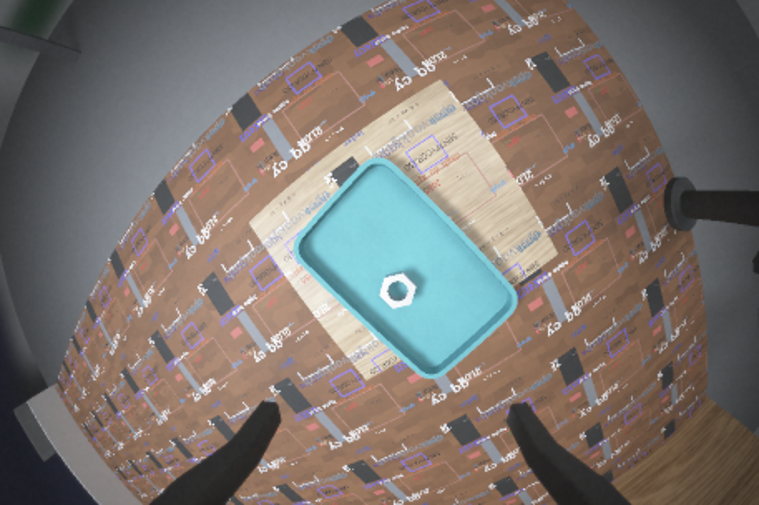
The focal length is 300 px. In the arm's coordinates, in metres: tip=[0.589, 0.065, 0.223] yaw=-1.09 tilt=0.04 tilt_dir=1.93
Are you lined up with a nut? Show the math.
Nut: at (397, 299)
Spot straight below the gripper: (403, 282)
Offset right in the image ~ -0.007 m
Offset up in the image ~ -0.019 m
Image right, in the arm's axes = (cos(yaw), sin(yaw)) = (cos(-1.09), sin(-1.09)) = (0.462, -0.887)
Image up, in the arm's axes = (-sin(yaw), cos(yaw)) = (0.887, 0.462)
Move = offset right * image right + offset up * image up = -0.007 * (0.462, -0.887) + (-0.019) * (0.887, 0.462) = (-0.020, -0.003) m
Goal = tip + move = (0.589, 0.065) + (-0.020, -0.003) = (0.569, 0.062) m
Distance to move = sqrt((-0.020)**2 + (-0.003)**2) = 0.02022 m
Lined up (within 0.02 m)? 0.02022 >= 0.02, so no
